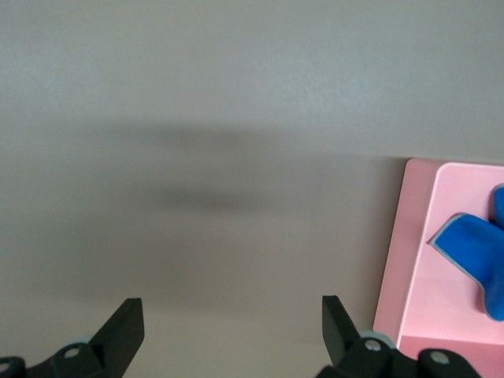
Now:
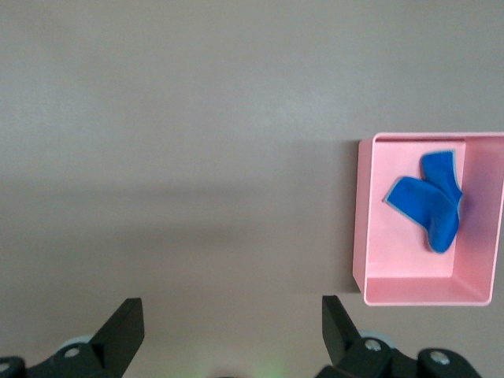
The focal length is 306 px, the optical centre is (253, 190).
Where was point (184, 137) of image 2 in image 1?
[162, 134]
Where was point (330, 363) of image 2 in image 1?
on the gripper
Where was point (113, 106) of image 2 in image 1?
[64, 83]
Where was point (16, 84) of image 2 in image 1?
out of view
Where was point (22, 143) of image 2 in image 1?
out of view
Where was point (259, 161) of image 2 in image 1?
[264, 175]
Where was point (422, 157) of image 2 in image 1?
[494, 190]
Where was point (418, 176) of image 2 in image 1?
[484, 216]
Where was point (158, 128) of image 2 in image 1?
[127, 119]
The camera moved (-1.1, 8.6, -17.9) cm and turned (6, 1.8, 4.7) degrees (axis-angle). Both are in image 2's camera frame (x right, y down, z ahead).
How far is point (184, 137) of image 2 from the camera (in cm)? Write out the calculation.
Same point in image 1: (162, 134)
Lens distortion: small
Without the rotation = (162, 134) rotated by (-6, -1.8, -4.7) degrees = (150, 174)
Parallax in y = 174 - 137 = 37 px
Pixels from centre = 174 - 190 = -16 px
Depth = (focal length * move down - pixels from centre * move ahead) / parallax = (306 * 8.6 - (-16) * (-17.9)) / 37 = (2631.6 - 286.4) / 37 = 2345.2 / 37 = 63.4 cm
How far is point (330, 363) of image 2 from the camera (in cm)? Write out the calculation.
Same point in image 1: it moves with the camera, so can't triangulate
Depth by eye ~ 70.6 cm
